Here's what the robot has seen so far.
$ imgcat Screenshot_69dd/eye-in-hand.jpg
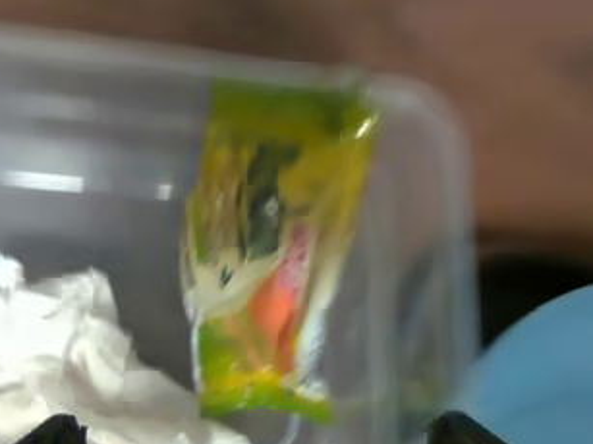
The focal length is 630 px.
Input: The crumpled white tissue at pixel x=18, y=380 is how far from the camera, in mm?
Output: 198 millimeters from the camera.
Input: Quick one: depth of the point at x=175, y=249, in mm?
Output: The point at x=175, y=249 sits about 257 millimeters away.
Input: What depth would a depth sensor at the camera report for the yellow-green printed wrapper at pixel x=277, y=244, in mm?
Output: 189 millimeters from the camera.
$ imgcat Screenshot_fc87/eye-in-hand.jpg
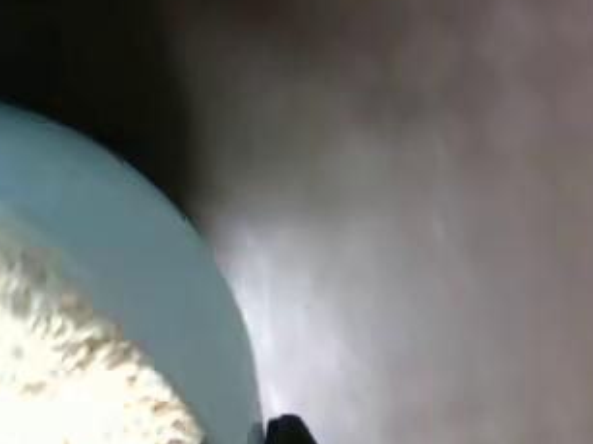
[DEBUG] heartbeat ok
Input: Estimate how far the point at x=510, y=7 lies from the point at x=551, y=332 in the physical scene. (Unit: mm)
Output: Looks like 79 millimeters.
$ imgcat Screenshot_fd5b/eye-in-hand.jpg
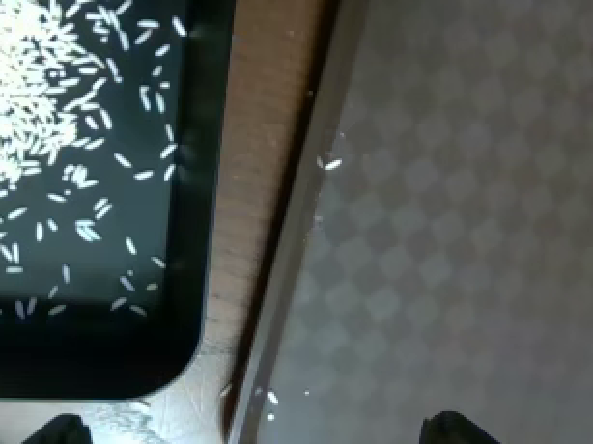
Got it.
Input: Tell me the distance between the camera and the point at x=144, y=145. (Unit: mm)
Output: Around 214 millimeters.
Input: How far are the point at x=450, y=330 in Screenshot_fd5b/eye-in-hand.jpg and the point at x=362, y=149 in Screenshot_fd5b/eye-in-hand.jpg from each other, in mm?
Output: approx 87 millimeters
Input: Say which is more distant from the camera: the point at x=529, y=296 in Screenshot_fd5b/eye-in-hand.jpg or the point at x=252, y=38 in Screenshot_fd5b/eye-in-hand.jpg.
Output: My answer is the point at x=529, y=296 in Screenshot_fd5b/eye-in-hand.jpg.
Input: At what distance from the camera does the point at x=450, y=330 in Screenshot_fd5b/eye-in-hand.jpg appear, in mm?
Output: Around 264 millimeters.
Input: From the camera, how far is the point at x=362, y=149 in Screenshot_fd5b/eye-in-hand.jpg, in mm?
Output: About 236 millimeters.
